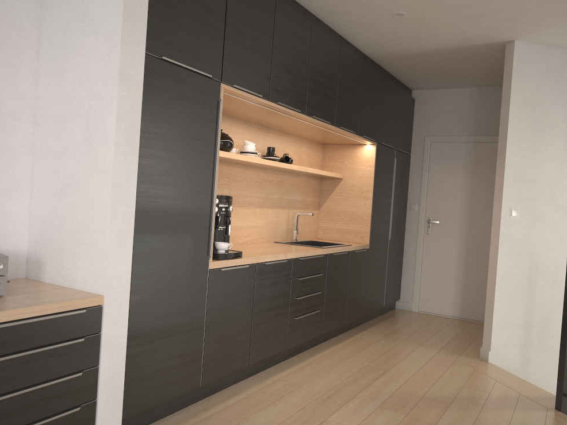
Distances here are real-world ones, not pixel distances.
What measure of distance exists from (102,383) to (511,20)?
12.1 ft

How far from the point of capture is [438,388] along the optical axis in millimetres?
3577

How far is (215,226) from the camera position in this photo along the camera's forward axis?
127 inches

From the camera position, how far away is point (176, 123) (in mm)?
2659

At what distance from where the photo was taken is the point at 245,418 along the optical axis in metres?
2.87

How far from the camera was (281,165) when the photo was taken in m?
4.26

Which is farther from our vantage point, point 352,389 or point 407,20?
point 407,20

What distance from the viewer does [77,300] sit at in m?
2.21

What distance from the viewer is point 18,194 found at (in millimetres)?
2568

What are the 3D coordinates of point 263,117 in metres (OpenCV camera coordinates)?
(-0.15, -0.74, 3.97)

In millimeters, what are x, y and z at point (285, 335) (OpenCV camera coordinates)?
(15, 923, 3836)

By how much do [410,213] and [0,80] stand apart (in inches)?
191

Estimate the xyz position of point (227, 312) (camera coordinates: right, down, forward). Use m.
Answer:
(-0.35, 0.62, 3.17)

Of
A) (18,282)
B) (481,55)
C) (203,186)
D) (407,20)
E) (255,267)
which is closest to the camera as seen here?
(18,282)

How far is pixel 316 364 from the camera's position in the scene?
12.8 feet

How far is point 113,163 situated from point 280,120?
196 cm

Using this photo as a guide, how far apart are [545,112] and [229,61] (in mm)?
2863

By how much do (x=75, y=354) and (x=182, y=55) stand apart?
1552mm

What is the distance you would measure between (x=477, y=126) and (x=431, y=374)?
3.19 metres

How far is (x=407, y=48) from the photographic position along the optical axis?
4639 mm

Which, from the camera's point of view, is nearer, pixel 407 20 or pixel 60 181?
pixel 60 181

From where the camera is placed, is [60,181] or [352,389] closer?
[60,181]

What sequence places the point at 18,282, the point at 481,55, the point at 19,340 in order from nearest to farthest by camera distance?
the point at 19,340 → the point at 18,282 → the point at 481,55
